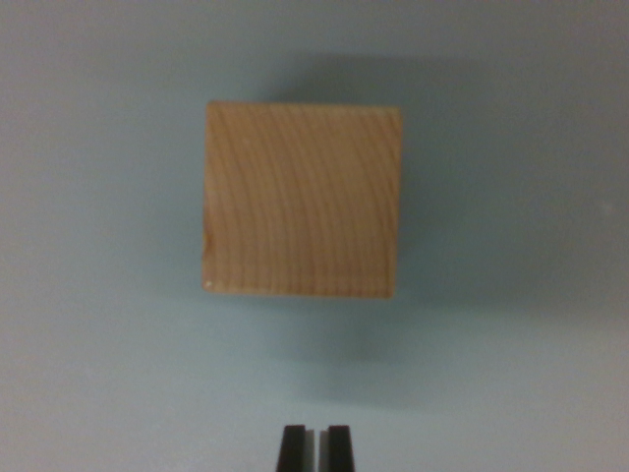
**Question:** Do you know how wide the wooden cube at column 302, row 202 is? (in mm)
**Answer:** About 44 millimetres

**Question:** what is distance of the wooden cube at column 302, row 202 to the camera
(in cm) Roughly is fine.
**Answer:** About 14 centimetres

